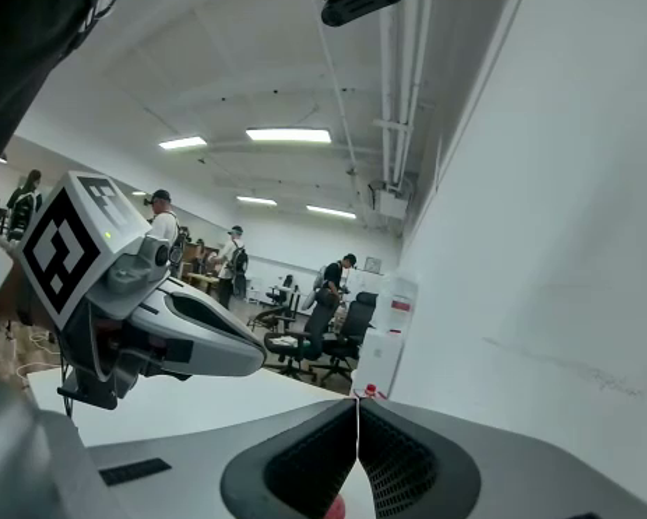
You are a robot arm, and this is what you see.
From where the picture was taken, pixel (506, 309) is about 31.8 cm away.
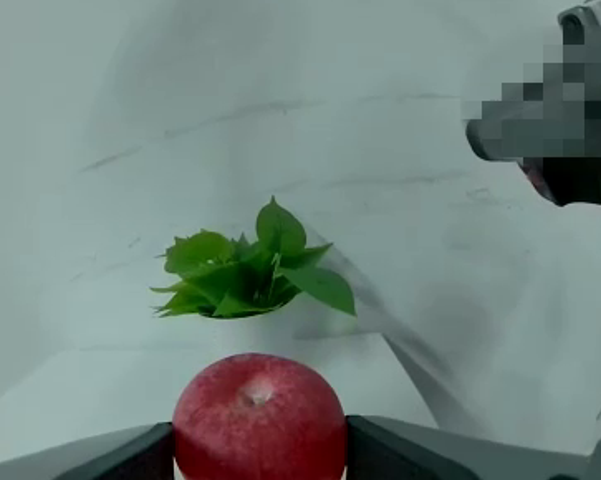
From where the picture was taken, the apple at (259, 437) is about 5.4 cm away.
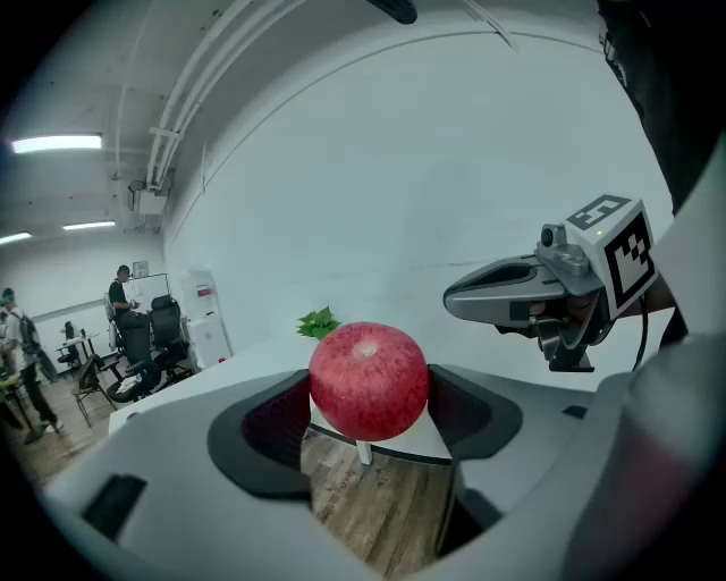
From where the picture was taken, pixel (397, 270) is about 58.4 cm away.
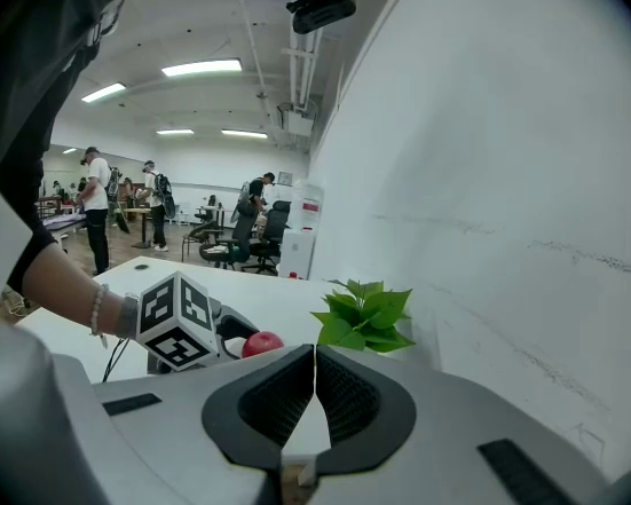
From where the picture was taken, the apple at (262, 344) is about 26.3 cm away.
